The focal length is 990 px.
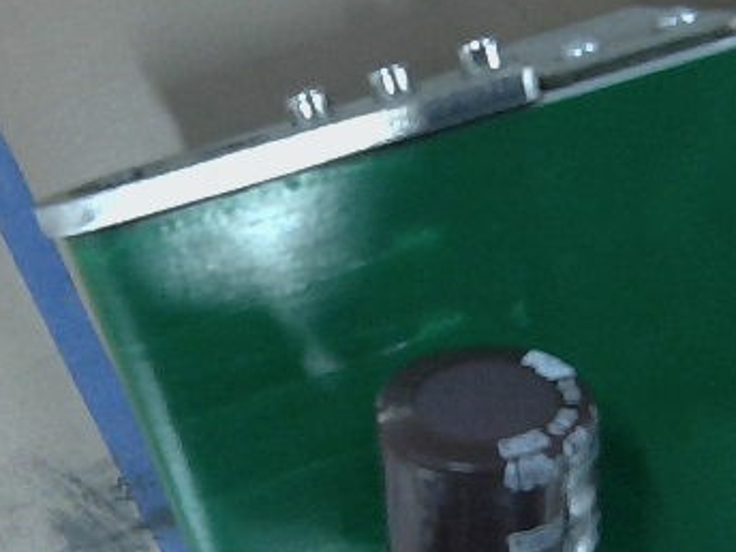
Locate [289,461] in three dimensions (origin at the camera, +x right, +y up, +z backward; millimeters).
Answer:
(-13, -31, -166)

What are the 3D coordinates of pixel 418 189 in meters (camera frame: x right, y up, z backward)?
(0.008, 0.014, -0.154)

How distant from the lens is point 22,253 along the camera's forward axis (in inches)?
9.14

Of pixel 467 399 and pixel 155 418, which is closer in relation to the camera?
pixel 467 399

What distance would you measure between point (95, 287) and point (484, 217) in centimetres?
6.3

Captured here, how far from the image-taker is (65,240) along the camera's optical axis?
15.9 centimetres

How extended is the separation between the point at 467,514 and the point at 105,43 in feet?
0.467

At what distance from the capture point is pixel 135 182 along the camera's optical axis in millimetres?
153

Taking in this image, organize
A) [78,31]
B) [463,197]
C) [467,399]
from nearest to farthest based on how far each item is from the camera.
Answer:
[467,399] < [463,197] < [78,31]

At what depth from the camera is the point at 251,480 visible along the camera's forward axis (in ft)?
0.549

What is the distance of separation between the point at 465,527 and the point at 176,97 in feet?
0.431

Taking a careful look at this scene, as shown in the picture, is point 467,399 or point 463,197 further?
point 463,197

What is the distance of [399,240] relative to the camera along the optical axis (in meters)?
0.156

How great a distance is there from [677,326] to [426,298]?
4.1cm

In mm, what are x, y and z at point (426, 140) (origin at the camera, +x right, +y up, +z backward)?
(9, 21, -152)

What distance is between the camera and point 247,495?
168 mm

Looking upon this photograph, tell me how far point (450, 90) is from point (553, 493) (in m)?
0.062

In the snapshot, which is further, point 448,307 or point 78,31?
point 78,31

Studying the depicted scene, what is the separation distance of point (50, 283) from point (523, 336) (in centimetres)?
12.4

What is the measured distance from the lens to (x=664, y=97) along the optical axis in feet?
0.493

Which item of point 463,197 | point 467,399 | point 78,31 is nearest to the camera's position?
point 467,399

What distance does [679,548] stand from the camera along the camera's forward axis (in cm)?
16.9

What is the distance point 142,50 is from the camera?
0.220 meters
